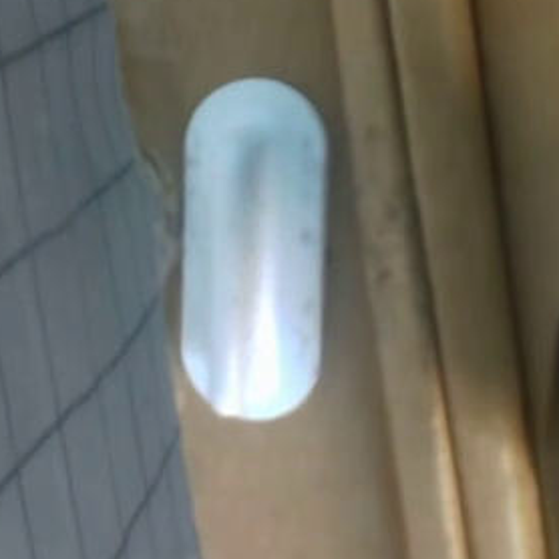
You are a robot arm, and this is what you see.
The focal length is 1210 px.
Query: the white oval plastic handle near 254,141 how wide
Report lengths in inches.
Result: 0.7
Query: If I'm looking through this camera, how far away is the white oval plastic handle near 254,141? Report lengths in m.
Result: 0.140
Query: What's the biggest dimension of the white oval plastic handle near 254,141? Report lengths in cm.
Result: 4.1
